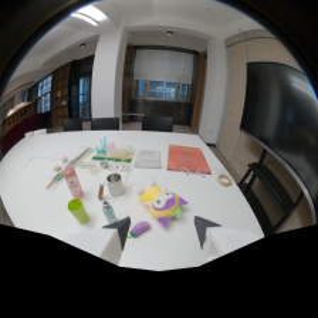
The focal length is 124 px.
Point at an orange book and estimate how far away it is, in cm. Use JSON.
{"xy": [189, 159], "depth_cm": 89.1}
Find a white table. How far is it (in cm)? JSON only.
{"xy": [227, 206], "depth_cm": 53.0}
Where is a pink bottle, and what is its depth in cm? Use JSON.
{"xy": [73, 183], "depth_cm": 45.2}
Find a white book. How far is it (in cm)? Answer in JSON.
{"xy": [148, 158], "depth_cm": 86.6}
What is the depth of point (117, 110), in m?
2.942
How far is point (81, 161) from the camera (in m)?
0.793
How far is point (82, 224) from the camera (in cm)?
38.5
